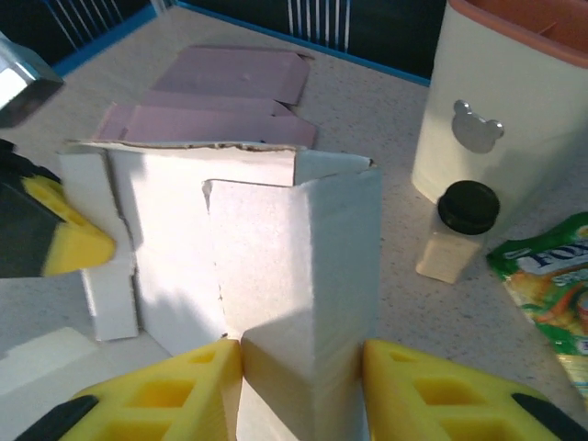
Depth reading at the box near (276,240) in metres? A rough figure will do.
0.08
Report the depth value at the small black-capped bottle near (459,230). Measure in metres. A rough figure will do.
0.27
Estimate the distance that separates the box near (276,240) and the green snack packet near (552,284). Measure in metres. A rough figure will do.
0.33
